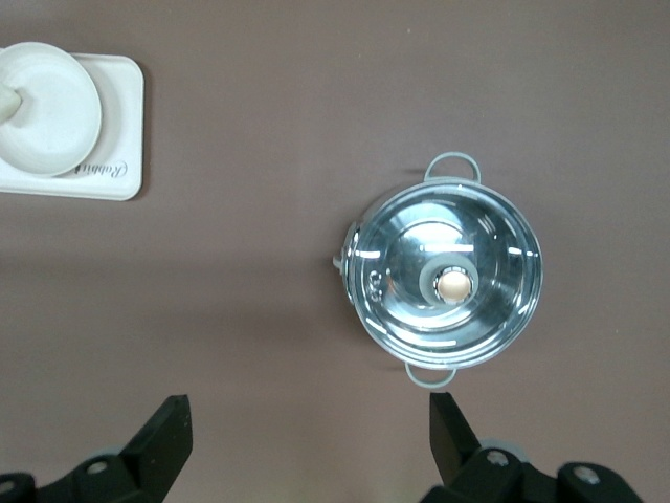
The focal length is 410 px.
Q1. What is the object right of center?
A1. It is a round pot with a clear glass lid and two loop handles.

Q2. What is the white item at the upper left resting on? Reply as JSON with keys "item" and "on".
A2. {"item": "round white dish or lid", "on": "white rectangular tray"}

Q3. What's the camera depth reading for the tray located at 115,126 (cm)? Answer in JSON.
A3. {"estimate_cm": 64.0}

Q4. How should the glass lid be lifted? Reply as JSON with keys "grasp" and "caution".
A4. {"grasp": "grip the round knob in the middle and lift straight up", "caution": "avoid knocking the glass, as it may break"}

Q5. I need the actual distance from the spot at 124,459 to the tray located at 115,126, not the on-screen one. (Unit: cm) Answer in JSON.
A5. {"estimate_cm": 65.7}

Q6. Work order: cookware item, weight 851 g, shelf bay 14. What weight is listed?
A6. The listed weight is 851 g.

